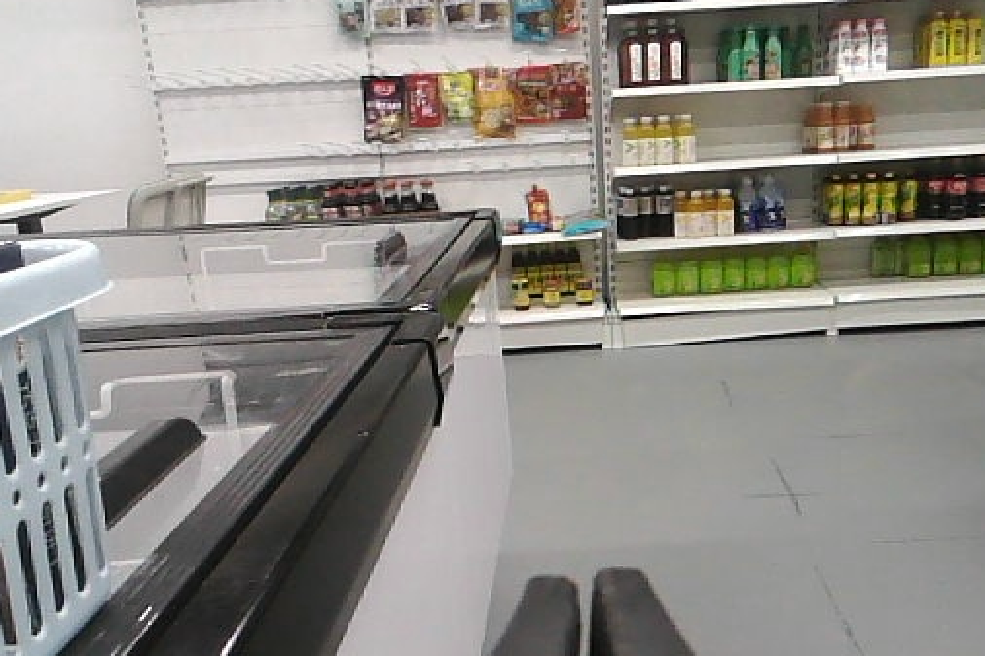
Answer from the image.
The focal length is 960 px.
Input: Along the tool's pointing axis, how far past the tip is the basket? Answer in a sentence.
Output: The forward distance from the fingertips along the gripper's pointing direction to the basket is 9 inches.
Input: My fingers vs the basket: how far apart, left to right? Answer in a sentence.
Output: To be in line with the basket, the fingertips should slide 8 inches left.
